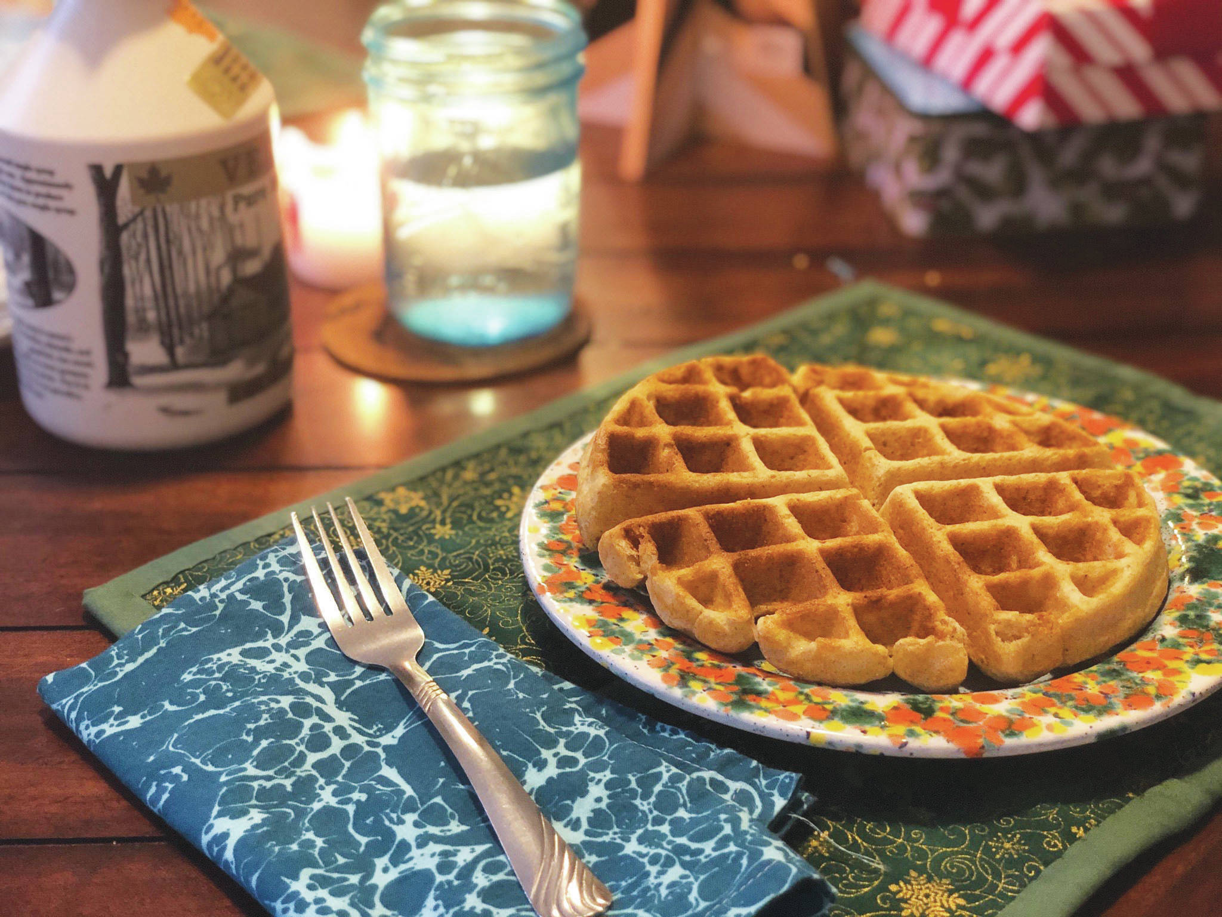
Please tell me the depth of the white pillar candle at column 333, row 206 as seen from the camera. [cm] 80.0 cm.
What's the camera depth reading for the wooden coaster at column 428, row 357 (cm)? 75.9 cm.
How far back from the lens is the fork tine at column 339, row 575 (cm)? 57.1 cm.
